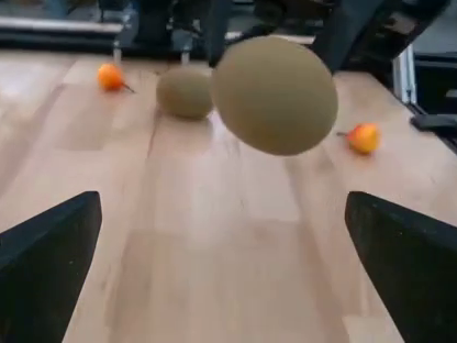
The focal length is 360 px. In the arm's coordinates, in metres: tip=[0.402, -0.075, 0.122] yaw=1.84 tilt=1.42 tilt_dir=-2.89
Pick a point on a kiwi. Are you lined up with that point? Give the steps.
Kiwi: pixel (272, 85)
Going straight down, the gripper lands: below the picture
Gap right in the picture ≈ 0.021 m
Gap up in the picture ≈ 0.058 m
Picture right, in the arm's axes = (cos(yaw), sin(yaw)) = (cos(1.84), sin(1.84)) = (-0.266, 0.964)
Picture up, in the arm's axes = (-sin(yaw), cos(yaw)) = (-0.964, -0.266)
Move = gap right × picture right + gap up × picture up = 0.021 × (-0.266, 0.964) + 0.058 × (-0.964, -0.266) = (-0.061, 0.005) m
Target = tip + move = (0.402, -0.075) + (-0.061, 0.005) = (0.341, -0.070) m
Distance to move = √((-0.061)² + 0.005²) = 0.061 m
Lined up (within 0.02 m)? 0.061 ≥ 0.02, so no
